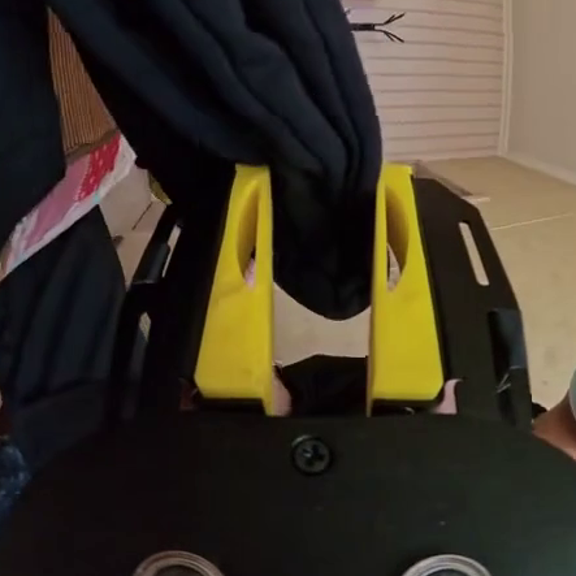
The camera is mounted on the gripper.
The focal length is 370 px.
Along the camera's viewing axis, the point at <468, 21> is 198.2 centimetres out.
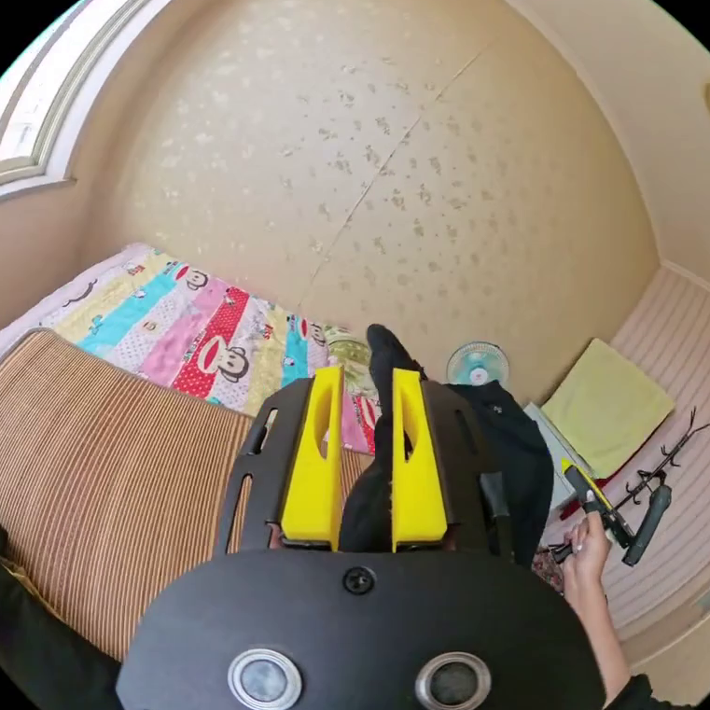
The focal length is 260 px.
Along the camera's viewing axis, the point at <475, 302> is 141.4 centimetres out.
